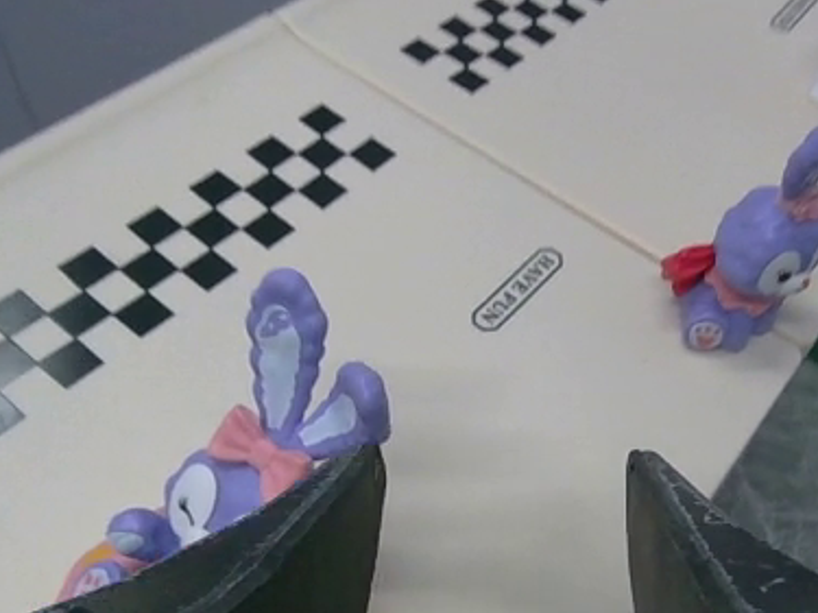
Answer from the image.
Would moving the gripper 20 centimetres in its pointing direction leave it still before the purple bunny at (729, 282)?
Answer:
no
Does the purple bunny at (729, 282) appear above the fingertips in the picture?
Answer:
yes
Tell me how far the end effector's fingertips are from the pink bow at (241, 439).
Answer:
about 5.8 centimetres
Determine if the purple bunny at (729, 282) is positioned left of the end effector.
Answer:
no
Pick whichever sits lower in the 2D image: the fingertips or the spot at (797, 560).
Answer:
the spot at (797, 560)
